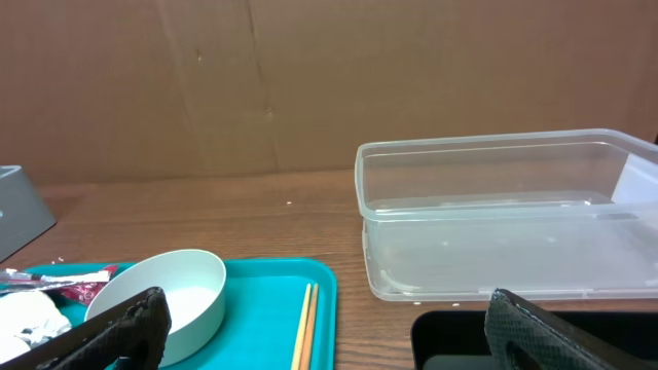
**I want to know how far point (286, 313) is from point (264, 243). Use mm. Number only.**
135

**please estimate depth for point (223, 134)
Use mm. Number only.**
629

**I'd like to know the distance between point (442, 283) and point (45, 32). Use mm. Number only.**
735

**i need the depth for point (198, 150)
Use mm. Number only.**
649

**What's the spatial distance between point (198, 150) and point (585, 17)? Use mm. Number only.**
680

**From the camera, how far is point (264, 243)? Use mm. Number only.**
450

